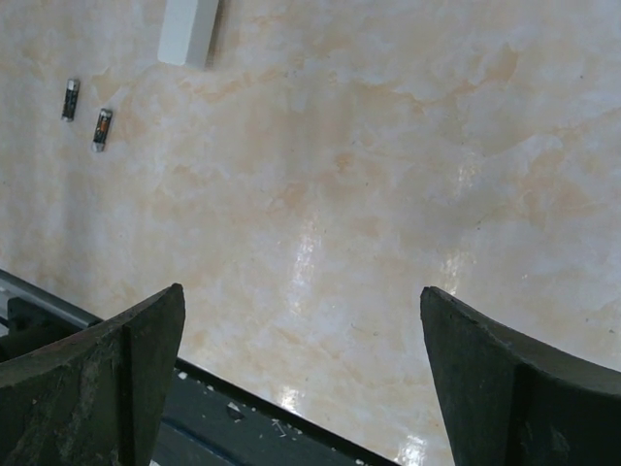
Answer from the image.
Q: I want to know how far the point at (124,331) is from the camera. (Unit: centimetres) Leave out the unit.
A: 10.0
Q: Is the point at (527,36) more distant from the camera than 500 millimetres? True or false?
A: false
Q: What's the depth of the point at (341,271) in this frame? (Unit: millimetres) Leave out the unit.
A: 306
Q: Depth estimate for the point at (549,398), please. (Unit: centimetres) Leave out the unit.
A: 7.0
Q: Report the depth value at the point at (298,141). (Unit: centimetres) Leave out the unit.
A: 30.8
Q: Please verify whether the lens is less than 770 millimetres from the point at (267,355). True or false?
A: true
